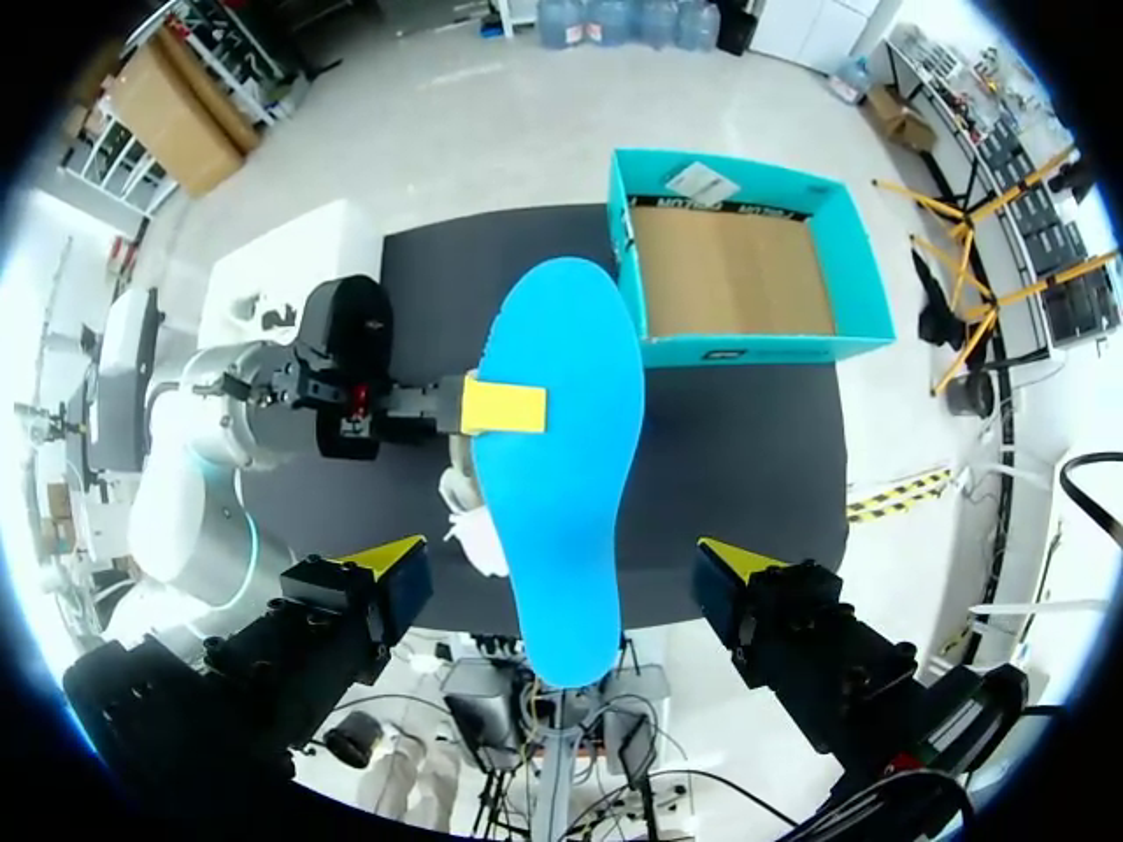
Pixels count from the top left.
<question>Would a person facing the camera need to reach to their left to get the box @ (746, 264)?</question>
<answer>yes</answer>
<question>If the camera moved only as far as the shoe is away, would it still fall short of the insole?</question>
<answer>no</answer>
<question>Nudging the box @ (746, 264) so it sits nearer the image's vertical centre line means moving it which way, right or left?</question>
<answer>left</answer>
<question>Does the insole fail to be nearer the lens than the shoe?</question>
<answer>no</answer>
